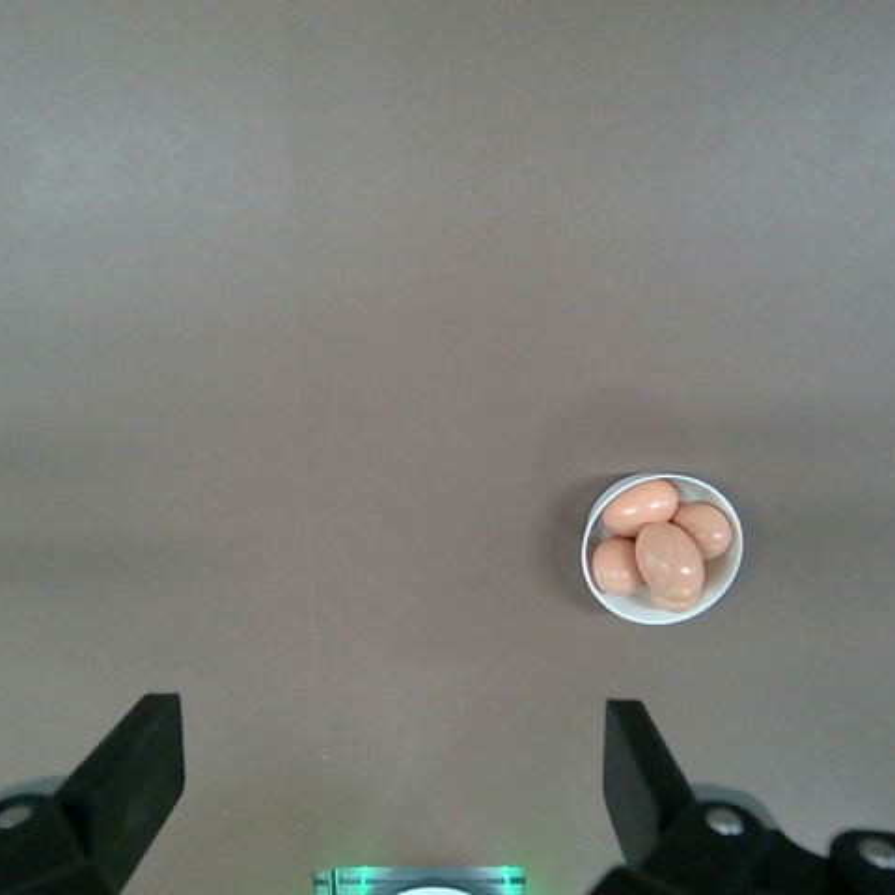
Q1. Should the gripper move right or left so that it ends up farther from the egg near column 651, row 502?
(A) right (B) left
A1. B

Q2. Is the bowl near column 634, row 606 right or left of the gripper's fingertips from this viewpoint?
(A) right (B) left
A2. A

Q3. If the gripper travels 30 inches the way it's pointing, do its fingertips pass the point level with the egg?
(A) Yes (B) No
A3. A

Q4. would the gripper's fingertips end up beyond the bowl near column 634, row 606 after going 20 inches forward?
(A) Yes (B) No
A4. A

